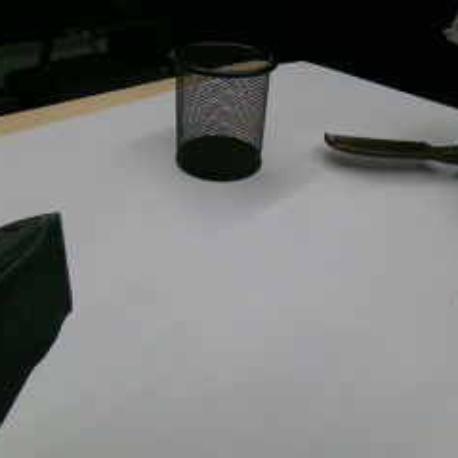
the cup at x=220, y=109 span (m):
0.127
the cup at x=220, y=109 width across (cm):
7.6
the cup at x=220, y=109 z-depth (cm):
33.4
